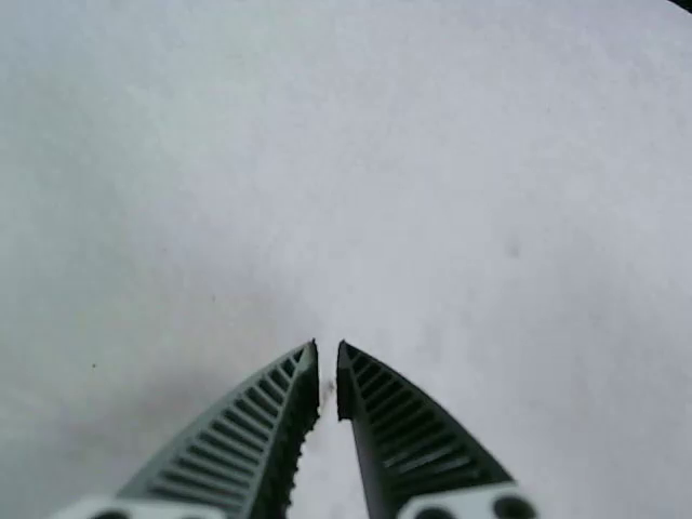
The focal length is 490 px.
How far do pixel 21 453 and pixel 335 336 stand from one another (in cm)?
10.0

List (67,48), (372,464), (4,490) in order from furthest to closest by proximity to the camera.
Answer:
(67,48) > (4,490) > (372,464)

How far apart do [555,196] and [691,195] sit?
75mm

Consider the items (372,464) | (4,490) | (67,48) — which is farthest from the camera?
(67,48)

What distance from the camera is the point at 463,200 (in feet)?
0.67

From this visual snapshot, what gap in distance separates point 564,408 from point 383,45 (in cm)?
17.1

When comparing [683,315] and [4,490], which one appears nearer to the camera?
[4,490]

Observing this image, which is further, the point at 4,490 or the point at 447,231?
the point at 447,231

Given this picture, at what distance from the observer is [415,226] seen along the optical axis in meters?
0.20

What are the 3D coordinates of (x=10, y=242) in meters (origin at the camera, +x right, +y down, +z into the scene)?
(-0.110, -0.006, 0.160)

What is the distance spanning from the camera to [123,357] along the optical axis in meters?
0.15

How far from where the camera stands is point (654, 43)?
0.875 ft

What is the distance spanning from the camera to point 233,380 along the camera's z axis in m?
0.16

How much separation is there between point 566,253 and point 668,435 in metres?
0.08

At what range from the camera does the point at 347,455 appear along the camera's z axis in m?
0.16

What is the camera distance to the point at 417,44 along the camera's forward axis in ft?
0.75

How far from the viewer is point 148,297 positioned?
163 mm

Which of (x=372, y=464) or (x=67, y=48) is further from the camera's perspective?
(x=67, y=48)

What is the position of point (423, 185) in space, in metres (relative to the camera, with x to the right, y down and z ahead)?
(0.032, -0.031, 0.202)

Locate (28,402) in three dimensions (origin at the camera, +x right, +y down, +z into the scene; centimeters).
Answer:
(-9.4, 4.2, 14.5)

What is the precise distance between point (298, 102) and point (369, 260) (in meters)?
0.07

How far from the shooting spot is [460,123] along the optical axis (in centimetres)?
21.8
